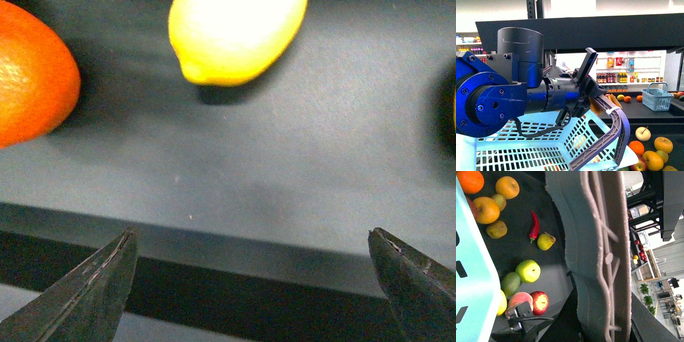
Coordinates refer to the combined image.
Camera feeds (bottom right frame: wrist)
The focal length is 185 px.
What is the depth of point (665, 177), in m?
0.48
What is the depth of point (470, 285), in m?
0.22
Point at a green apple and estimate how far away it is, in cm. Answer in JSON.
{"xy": [528, 270], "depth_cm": 61.9}
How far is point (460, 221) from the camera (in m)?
0.20
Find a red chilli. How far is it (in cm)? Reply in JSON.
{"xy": [534, 226], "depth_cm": 79.9}
